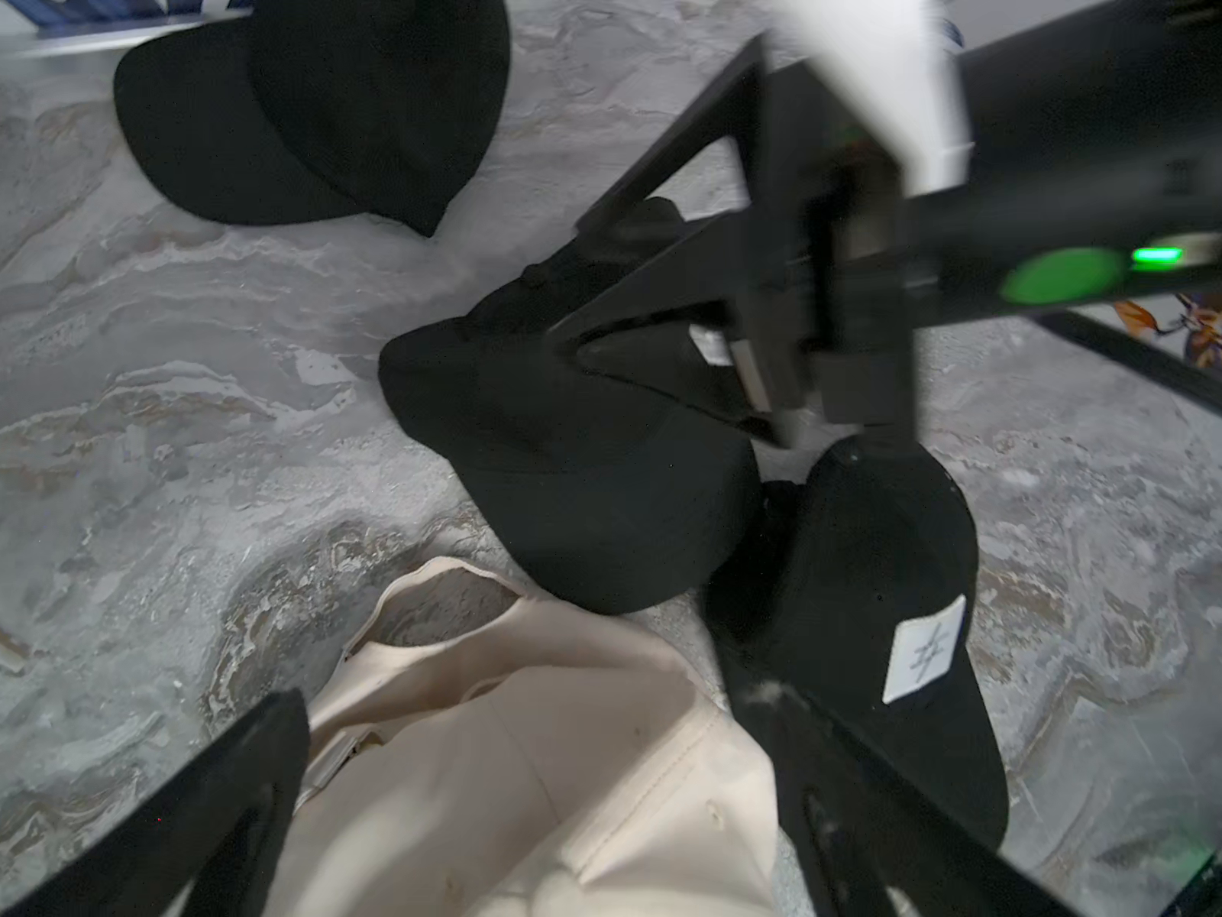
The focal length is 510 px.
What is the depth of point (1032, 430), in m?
0.397
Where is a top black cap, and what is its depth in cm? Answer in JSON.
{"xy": [315, 109], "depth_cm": 29.3}
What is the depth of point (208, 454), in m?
0.273
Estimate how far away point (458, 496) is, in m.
0.295
